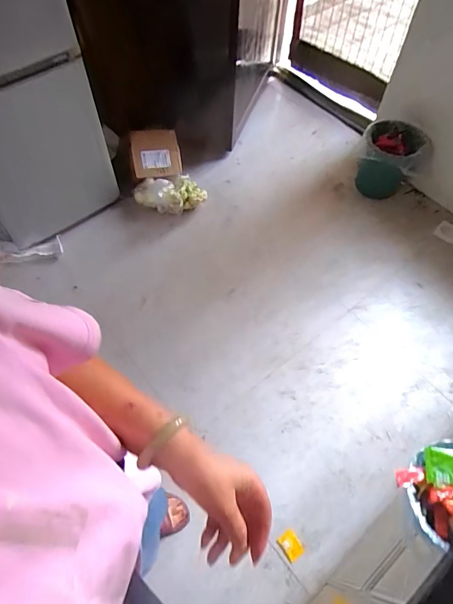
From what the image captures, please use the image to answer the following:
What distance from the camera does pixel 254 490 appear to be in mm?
411

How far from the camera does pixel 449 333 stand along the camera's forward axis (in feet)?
5.235

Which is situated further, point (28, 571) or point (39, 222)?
point (39, 222)

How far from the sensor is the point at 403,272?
68.64 inches

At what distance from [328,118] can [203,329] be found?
1.523m

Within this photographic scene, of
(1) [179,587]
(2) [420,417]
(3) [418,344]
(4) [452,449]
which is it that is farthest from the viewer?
(3) [418,344]

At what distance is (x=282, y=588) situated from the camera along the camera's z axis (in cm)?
112.0

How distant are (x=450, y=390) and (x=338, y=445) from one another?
0.484m

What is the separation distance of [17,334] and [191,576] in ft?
3.939

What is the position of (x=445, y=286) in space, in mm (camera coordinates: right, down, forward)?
(908, -63, 1683)

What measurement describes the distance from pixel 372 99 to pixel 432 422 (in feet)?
5.564

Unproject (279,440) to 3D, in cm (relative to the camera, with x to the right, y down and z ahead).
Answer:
(18.6, 48.1, 141.0)

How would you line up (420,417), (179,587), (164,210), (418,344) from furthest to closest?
(164,210) → (418,344) → (420,417) → (179,587)

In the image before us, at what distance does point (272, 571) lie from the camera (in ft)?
3.798

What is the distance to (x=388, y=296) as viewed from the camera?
5.551 feet

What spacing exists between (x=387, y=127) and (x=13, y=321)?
1.929 metres

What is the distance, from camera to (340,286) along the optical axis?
1.713 metres

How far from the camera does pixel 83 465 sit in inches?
11.78

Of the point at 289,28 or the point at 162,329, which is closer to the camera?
the point at 162,329

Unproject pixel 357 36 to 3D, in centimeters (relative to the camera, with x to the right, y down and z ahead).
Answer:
(68.1, -138.2, 210.5)

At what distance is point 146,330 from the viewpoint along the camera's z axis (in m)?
1.667

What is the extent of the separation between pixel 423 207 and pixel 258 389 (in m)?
1.244

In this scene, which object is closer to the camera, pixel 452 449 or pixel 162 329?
pixel 452 449
